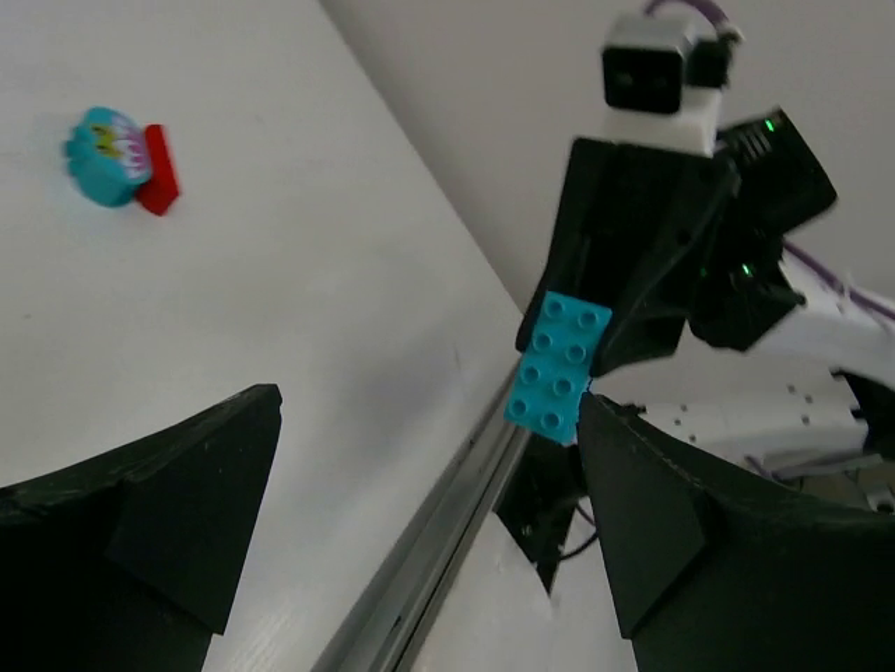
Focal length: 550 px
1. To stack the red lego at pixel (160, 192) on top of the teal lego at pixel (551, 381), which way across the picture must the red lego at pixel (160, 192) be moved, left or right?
right
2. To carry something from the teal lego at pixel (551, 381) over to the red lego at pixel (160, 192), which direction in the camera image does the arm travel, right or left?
left
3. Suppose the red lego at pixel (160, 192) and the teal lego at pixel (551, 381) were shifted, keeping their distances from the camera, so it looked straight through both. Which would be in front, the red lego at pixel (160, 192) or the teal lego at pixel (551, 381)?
the teal lego
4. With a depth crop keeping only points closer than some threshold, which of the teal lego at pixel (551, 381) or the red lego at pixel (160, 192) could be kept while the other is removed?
the teal lego
